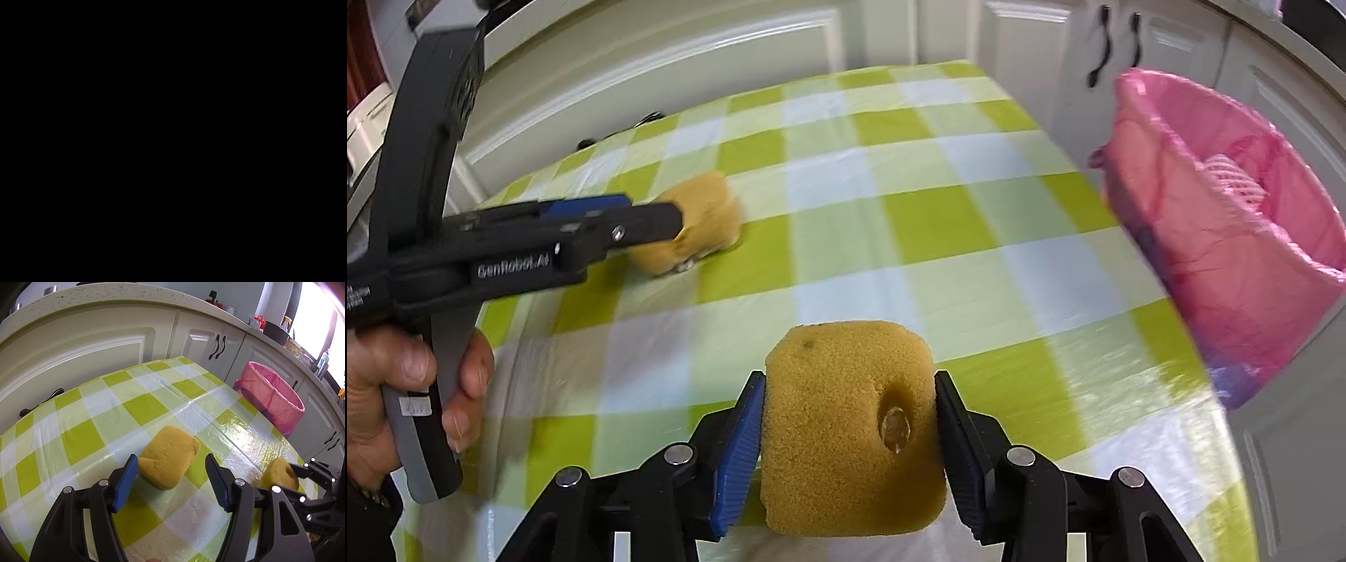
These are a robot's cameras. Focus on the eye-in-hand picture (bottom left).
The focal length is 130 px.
Operator: which one is more distant the flat sponge at column 169, row 456 or point column 80, row 400
Robot: point column 80, row 400
Operator: which one is more distant point column 266, row 461 or point column 215, row 317
Robot: point column 215, row 317
Operator: which one is more distant point column 240, row 448 or point column 237, row 470
Robot: point column 240, row 448
Operator: What's the range from the camera to point column 128, row 426 in millimeters? Roughly is fine.
Robot: 182 mm
Operator: Give me the range from the camera to point column 101, row 422. Report lengths in millimeters. Roughly is fine.
Robot: 176 mm
Operator: I'm wondering how far the flat sponge at column 169, row 456 is from point column 266, row 461. Report lengths in millimeters. Roughly is fine.
Robot: 185 mm
